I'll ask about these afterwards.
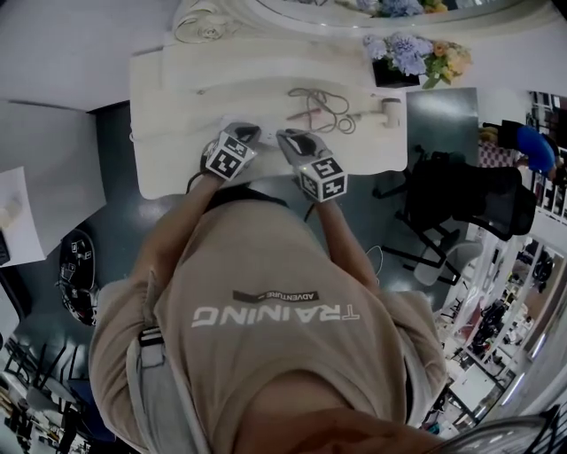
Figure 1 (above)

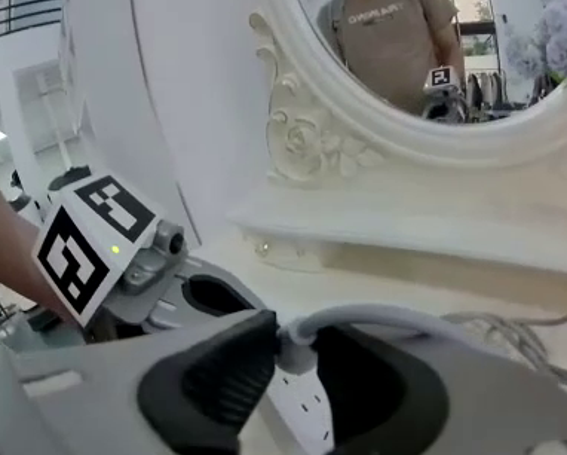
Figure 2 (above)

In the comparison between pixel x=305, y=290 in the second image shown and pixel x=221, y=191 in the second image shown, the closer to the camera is pixel x=305, y=290 in the second image shown.
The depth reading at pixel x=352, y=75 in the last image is 27 centimetres.
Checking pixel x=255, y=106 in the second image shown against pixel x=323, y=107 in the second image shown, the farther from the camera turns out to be pixel x=255, y=106 in the second image shown.
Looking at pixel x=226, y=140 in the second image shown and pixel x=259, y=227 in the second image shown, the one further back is pixel x=226, y=140 in the second image shown.
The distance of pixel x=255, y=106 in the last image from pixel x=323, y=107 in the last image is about 20 centimetres.
